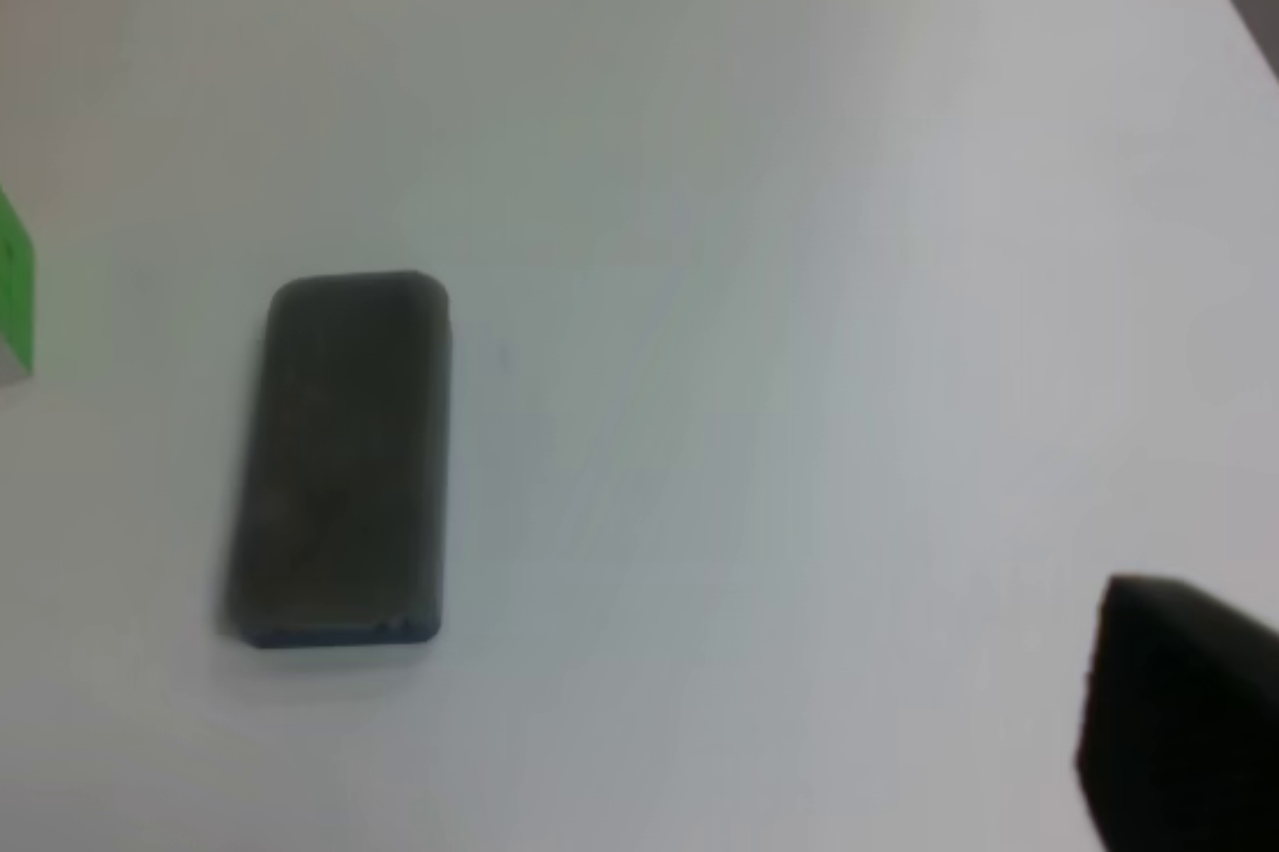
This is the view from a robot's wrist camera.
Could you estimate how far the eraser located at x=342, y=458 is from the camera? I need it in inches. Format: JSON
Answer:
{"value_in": 13.6}
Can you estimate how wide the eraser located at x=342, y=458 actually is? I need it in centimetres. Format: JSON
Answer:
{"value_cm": 5.0}
